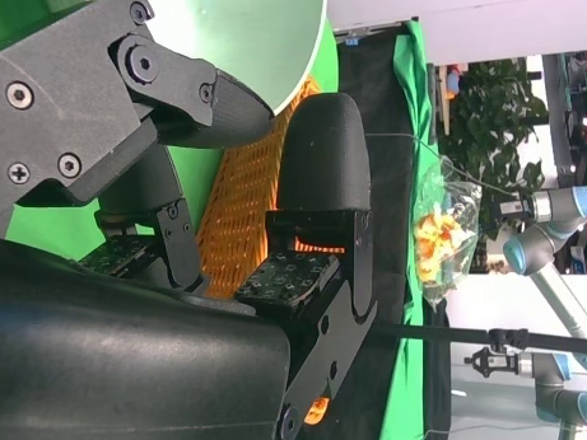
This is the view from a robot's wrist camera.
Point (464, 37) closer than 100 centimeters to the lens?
nope
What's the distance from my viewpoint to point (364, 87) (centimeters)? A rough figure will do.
119 centimeters
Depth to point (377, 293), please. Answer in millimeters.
948 millimeters
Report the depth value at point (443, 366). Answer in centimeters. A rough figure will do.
129 centimeters
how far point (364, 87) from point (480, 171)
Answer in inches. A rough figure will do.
132 inches
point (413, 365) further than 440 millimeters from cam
yep
